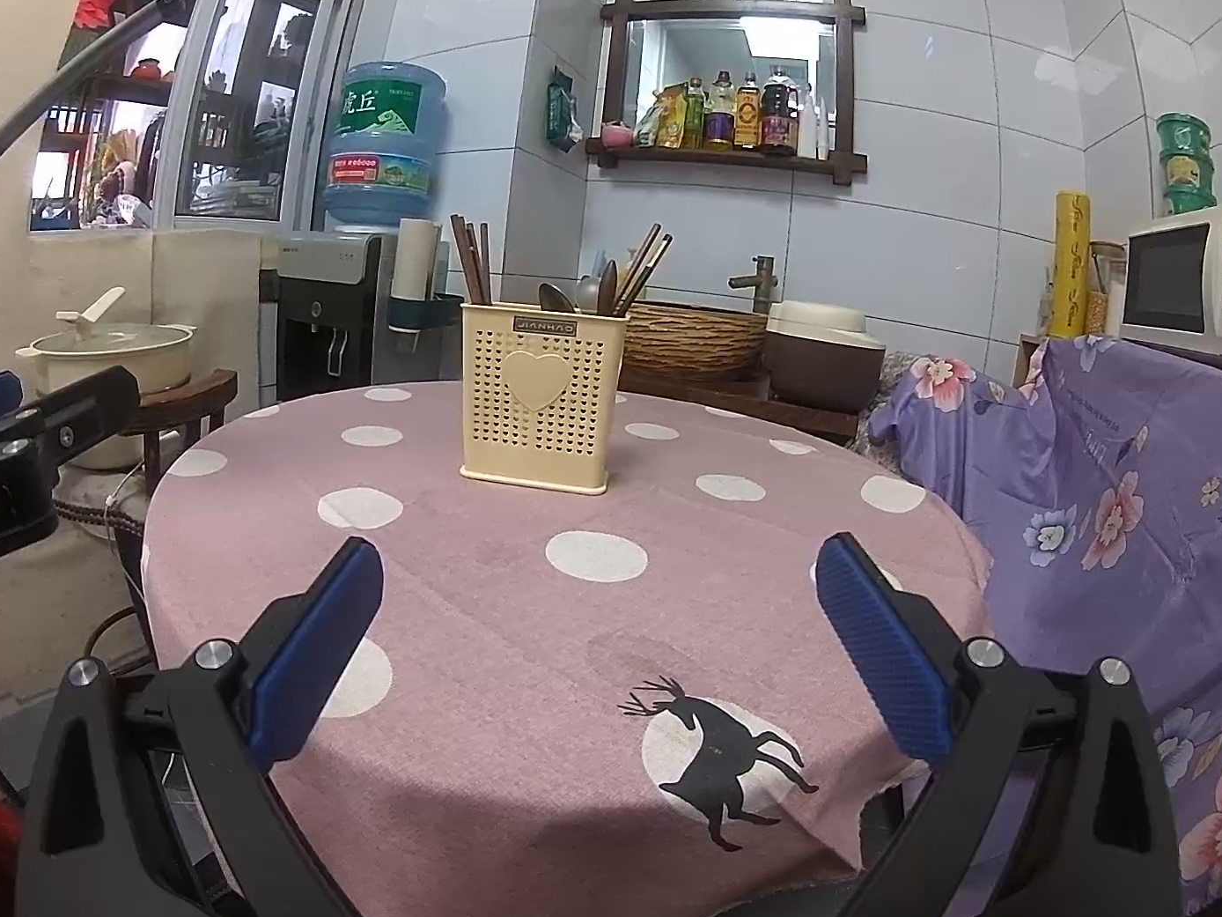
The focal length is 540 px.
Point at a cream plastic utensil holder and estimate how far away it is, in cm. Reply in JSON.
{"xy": [539, 373], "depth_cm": 45.2}
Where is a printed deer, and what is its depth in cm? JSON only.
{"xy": [730, 751], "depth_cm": 18.7}
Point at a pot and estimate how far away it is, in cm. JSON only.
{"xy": [152, 353], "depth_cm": 55.4}
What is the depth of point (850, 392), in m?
0.897
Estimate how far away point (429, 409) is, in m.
0.689
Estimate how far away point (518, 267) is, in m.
1.278
